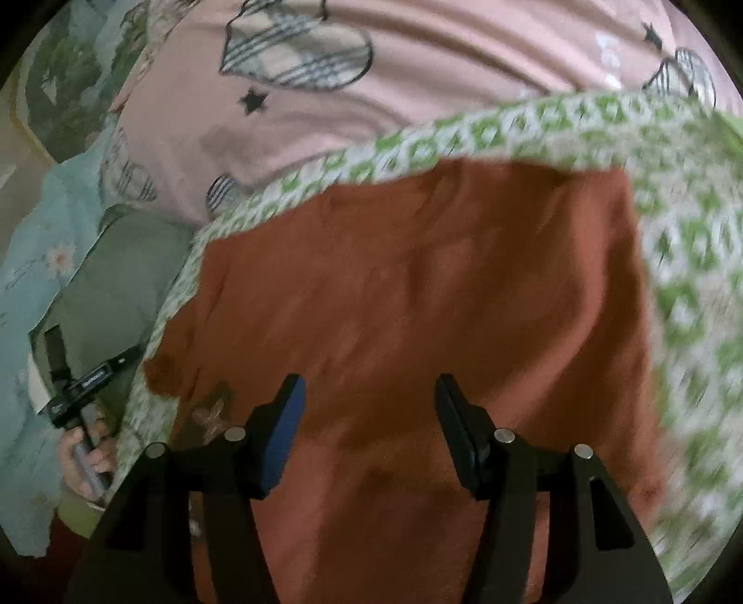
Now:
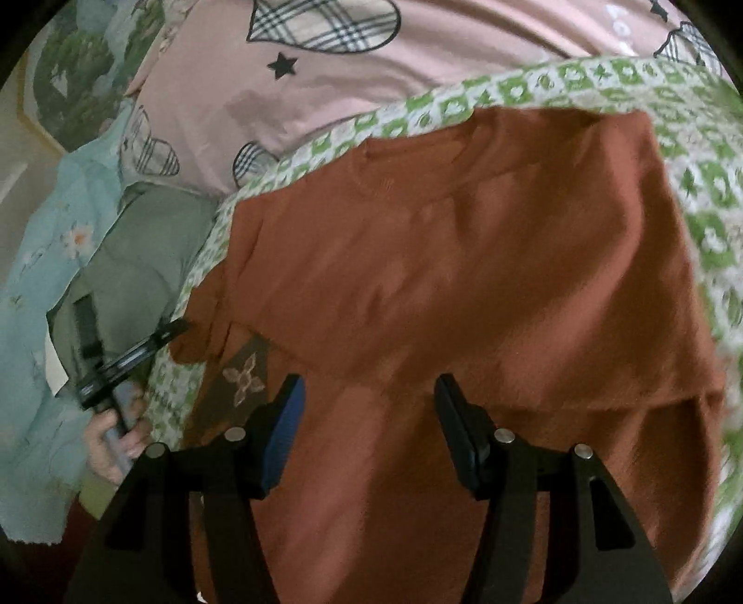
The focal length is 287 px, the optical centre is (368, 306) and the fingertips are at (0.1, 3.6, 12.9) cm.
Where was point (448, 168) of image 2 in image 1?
[410, 222]
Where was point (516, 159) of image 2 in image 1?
[475, 222]
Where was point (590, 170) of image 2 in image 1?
[554, 238]
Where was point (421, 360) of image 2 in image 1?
[367, 429]
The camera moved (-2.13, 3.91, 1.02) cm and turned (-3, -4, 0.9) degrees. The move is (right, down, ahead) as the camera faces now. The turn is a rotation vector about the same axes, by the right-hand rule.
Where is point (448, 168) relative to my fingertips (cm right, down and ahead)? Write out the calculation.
Same point in image 1: (410, 222)
Lens distortion: too large to triangulate
Estimated depth: about 23.3 cm
Right of the camera: about 7.3 cm
Down from the camera: about -12.6 cm
From the fingertips = (right, down, depth) - fingertips = (7.3, -12.6, 23.3) - (0.1, 3.6, 12.9) = (7.2, -16.2, 10.4) cm
Would closing now pinch that exact spot? no
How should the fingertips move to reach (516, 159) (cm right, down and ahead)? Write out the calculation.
Same point in image 1: (475, 222)
Lens distortion: too large to triangulate
Estimated depth: about 18.7 cm
Right of the camera: about 11.9 cm
Down from the camera: about -11.9 cm
From the fingertips = (right, down, depth) - fingertips = (11.9, -11.9, 18.7) - (0.1, 3.6, 12.9) = (11.8, -15.5, 5.8) cm
Would closing now pinch that exact spot? no
